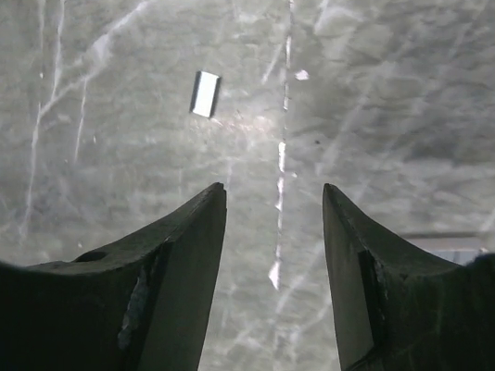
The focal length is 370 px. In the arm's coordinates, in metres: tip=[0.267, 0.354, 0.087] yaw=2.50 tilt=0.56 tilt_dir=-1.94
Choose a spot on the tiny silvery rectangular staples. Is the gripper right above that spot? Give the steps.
Tiny silvery rectangular staples: at (206, 93)
Going straight down, the gripper lands at: (299, 137)
Offset right in the image ≈ -0.056 m
Offset up in the image ≈ 0.026 m
Image right, in the arm's axes = (cos(yaw), sin(yaw)) = (cos(2.50), sin(2.50)) = (-0.801, 0.598)
Image up, in the arm's axes = (-sin(yaw), cos(yaw)) = (-0.598, -0.801)
Move = offset right × image right + offset up × image up = -0.056 × (-0.801, 0.598) + 0.026 × (-0.598, -0.801) = (0.029, -0.054) m
New position = tip + move = (0.267, 0.354) + (0.029, -0.054) = (0.296, 0.300) m
Length of the move = √(0.029² + (-0.054)²) = 0.061 m
Lined up (within 0.02 m)? 0.061 ≥ 0.02, so no
